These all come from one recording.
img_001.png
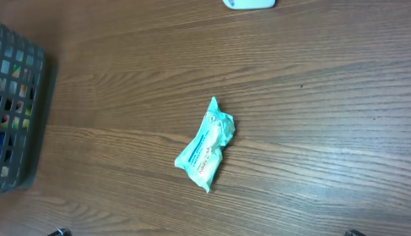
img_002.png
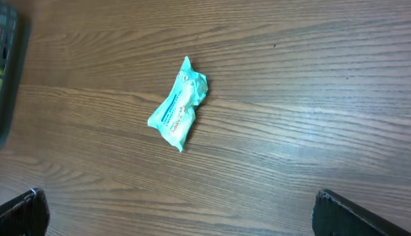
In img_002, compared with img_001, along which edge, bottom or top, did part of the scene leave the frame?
top
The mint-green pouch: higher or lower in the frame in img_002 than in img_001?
higher
